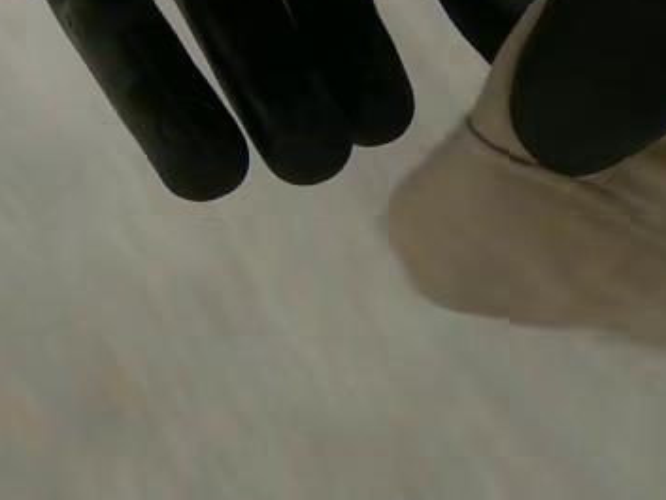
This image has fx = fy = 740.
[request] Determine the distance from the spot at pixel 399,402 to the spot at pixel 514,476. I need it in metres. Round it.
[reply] Estimated: 0.09 metres.
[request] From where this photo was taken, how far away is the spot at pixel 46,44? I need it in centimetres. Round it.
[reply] I'd estimate 56 centimetres.
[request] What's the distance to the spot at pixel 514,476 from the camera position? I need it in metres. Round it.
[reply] 0.52 metres from the camera.
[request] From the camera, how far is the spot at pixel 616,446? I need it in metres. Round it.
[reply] The camera is 0.53 metres from the spot at pixel 616,446.
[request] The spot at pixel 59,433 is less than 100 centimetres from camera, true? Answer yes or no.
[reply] yes
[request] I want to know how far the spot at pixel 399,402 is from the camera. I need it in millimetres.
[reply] Looks like 522 millimetres.
